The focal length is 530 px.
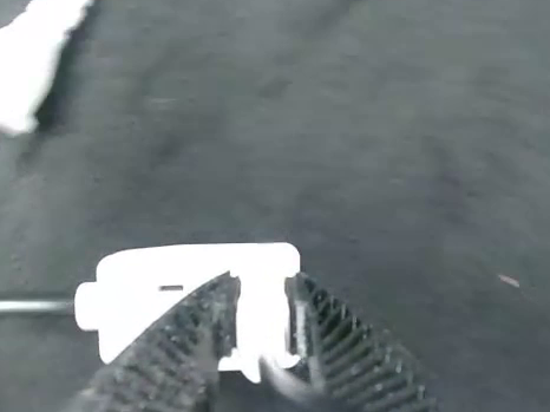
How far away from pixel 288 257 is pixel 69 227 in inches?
2.46

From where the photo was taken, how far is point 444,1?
0.138 m

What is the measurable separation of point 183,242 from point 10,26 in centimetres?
7.6

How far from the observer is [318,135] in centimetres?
14.3

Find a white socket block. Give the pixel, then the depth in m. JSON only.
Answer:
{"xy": [148, 292], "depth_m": 0.138}

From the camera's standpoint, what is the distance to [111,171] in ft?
0.494

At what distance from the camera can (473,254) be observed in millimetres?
139

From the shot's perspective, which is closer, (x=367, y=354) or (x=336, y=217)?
(x=367, y=354)

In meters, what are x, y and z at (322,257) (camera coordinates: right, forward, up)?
(0.013, 0.144, -0.014)

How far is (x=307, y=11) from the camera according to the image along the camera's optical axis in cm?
14.3

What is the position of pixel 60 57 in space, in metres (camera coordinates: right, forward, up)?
(-0.058, 0.151, 0.040)

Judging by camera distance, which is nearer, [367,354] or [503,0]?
[367,354]

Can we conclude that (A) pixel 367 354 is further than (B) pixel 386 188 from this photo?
No

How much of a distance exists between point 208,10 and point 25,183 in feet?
0.228

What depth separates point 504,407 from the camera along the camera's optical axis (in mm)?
139

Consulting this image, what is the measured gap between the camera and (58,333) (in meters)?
0.154

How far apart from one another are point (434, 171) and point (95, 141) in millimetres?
92

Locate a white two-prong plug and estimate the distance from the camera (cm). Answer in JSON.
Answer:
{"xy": [5, 57], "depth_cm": 14.3}

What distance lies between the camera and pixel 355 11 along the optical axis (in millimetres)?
141
